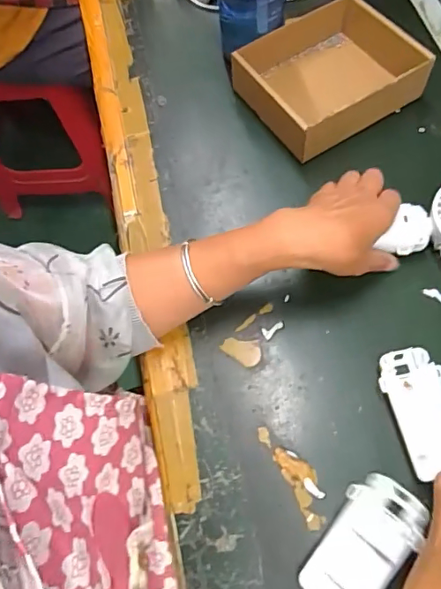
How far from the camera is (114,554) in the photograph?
30.9 cm

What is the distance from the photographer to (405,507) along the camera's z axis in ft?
1.20

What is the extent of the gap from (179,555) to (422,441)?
0.20 metres

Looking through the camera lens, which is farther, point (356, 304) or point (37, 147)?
point (37, 147)

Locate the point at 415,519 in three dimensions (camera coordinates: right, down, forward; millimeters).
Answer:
(136, 155, 359)

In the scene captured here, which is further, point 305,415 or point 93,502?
point 305,415

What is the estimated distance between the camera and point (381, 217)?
16.24 inches

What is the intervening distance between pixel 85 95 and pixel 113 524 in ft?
2.79

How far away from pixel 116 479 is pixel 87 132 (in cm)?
88.3

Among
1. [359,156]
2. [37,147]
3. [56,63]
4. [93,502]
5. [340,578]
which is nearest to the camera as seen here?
[93,502]

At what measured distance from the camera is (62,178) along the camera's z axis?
1213 millimetres

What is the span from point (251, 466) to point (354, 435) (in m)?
0.08

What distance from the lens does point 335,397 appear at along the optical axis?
1.357ft

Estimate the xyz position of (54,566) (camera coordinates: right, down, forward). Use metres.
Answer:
(-0.083, 0.135, 0.263)

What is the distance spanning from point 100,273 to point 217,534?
0.698 feet

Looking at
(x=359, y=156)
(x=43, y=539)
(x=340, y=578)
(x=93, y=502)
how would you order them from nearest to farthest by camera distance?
1. (x=43, y=539)
2. (x=93, y=502)
3. (x=340, y=578)
4. (x=359, y=156)

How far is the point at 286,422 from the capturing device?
41.0 centimetres

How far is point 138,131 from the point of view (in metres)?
0.53

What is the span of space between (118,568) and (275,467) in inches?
5.49

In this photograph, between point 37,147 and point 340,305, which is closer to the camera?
point 340,305

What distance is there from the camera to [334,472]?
39.2 cm

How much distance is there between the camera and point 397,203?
1.433 ft

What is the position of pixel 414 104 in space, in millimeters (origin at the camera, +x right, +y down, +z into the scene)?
(211, -206, 521)
